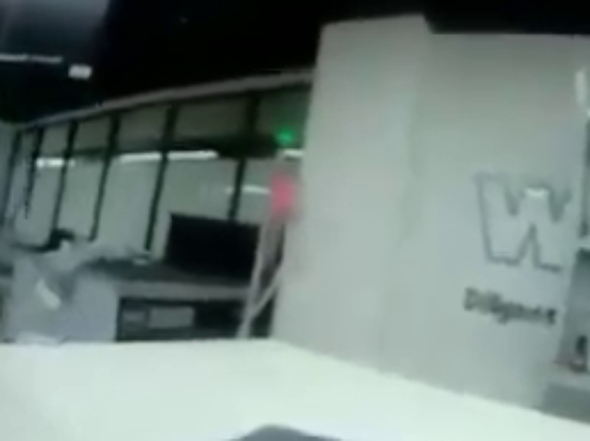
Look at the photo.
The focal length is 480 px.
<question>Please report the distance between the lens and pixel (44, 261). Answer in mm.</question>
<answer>2358 mm.</answer>
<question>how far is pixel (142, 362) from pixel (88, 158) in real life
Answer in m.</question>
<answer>5.118 m.</answer>
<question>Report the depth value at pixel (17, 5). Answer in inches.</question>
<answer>24.2 in.</answer>
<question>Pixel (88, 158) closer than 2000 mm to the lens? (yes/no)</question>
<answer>No.</answer>
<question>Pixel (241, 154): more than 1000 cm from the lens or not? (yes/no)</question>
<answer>No.</answer>
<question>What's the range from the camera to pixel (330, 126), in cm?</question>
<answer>300.2 cm.</answer>
